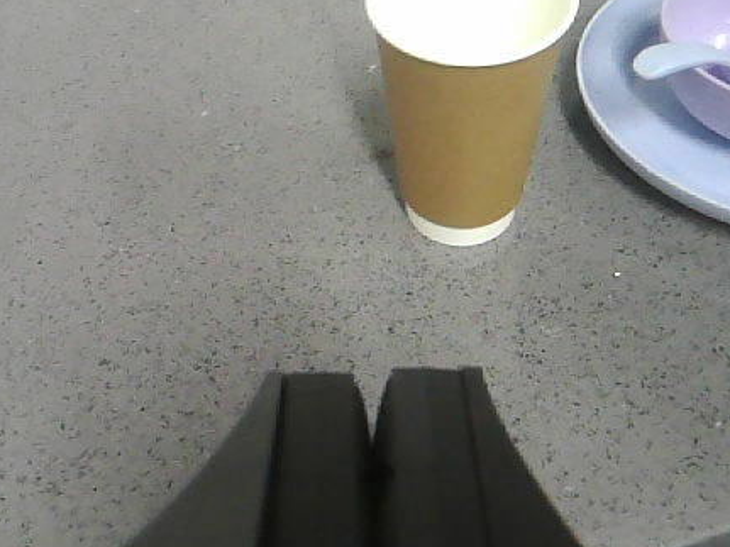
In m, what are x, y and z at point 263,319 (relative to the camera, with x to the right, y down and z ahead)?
(-0.050, 0.022, 0.407)

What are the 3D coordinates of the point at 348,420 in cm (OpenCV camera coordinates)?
(-0.2, 1.8, 10.2)

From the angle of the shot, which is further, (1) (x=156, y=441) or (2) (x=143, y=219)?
(2) (x=143, y=219)

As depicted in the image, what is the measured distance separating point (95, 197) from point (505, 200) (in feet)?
0.748

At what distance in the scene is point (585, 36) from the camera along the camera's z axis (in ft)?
1.526

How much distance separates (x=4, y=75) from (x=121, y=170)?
5.14 inches

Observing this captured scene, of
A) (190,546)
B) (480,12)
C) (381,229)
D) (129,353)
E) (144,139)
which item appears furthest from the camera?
(144,139)

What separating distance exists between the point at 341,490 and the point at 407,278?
0.328m

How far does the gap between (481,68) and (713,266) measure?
0.573 feet

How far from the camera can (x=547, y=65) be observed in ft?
1.093

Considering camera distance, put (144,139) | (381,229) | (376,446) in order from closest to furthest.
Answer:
1. (376,446)
2. (381,229)
3. (144,139)

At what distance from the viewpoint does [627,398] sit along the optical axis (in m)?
0.369

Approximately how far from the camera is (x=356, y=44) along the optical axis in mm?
536

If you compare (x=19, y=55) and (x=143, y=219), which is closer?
(x=143, y=219)

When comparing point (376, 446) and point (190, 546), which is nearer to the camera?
point (190, 546)

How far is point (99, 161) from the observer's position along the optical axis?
482mm

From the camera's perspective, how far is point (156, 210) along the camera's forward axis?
1.494 feet

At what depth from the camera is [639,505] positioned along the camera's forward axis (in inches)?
13.42

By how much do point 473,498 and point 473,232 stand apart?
335 millimetres

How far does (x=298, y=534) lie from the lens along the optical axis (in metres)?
0.084

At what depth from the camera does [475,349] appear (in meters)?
0.389

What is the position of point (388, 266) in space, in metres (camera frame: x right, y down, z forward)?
(0.012, -0.003, 0.422)

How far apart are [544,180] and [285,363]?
0.571 feet
